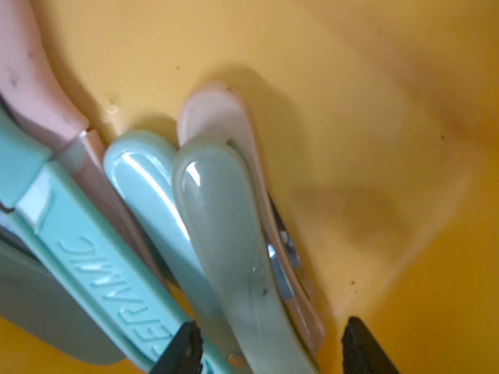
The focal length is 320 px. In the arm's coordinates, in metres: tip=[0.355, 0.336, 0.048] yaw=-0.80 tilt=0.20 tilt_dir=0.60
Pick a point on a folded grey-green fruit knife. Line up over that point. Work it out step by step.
Folded grey-green fruit knife: pixel (238, 255)
Going straight down, the gripper lands at: (268, 326)
Error right in the image ≈ -0.009 m
Error up in the image ≈ 0.024 m
Image right, in the arm's axes = (cos(yaw), sin(yaw)) = (cos(-0.80), sin(-0.80)) = (0.697, -0.717)
Image up, in the arm's axes = (-sin(yaw), cos(yaw)) = (0.717, 0.697)
Move = error right × image right + error up × image up = -0.009 × (0.697, -0.717) + 0.024 × (0.717, 0.697) = (0.011, 0.023) m
Goal = tip + move = (0.355, 0.336) + (0.011, 0.023) = (0.366, 0.359) m
Distance to move = √(0.011² + 0.023²) = 0.025 m
Already lined up (within 0.02 m)? 0.025 ≥ 0.02, so no
